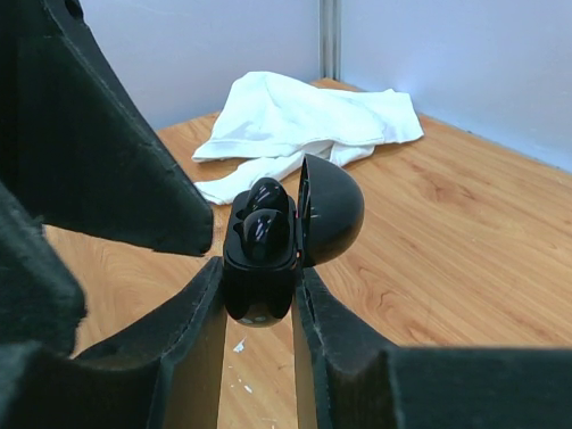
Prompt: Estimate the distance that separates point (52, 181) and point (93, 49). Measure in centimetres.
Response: Approximately 4.0 centimetres.

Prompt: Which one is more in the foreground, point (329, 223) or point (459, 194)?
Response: Point (329, 223).

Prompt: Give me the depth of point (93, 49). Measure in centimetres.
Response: Approximately 12.5 centimetres.

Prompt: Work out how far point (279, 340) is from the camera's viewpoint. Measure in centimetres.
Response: Approximately 38.8 centimetres.

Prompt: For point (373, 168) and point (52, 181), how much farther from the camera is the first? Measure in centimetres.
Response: Approximately 48.5 centimetres.

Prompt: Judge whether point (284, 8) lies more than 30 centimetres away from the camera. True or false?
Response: True.

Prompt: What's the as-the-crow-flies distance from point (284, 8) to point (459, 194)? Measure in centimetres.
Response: Approximately 50.1 centimetres.

